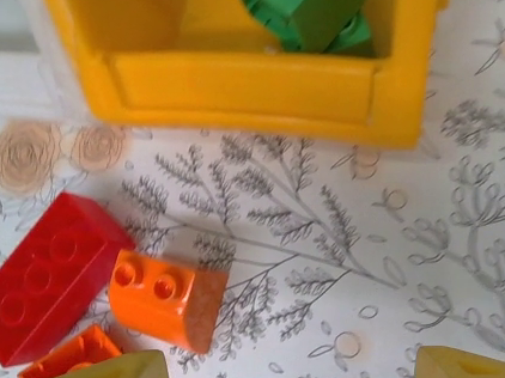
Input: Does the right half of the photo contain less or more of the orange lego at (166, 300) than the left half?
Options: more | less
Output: less
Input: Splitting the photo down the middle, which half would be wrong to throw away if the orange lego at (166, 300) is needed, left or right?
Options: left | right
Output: left
